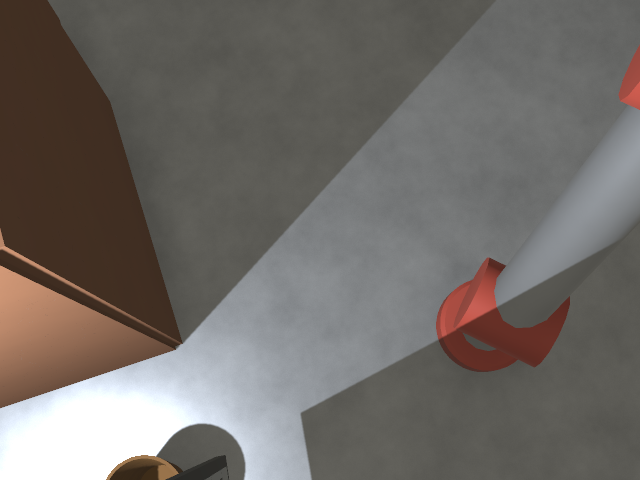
**So how far away from us is pixel (532, 370) in this picture?**
822 millimetres

**Tell me the distance from the viewpoint to pixel (60, 37).**
680 millimetres

**Pixel (21, 330) — depth?**
497 millimetres

**quick q: pixel (28, 389) under 2000 millimetres from the cam?**
yes

**Distance, pixel (532, 370) to pixel (28, 389)?**
494 millimetres

**distance camera pixel (86, 312)**
509 millimetres

**How far would I have to move to get from pixel (21, 330) to pixel (60, 37) in a straight line?**
294 millimetres

**Pixel (529, 32) is how far from the camera?**
902 millimetres

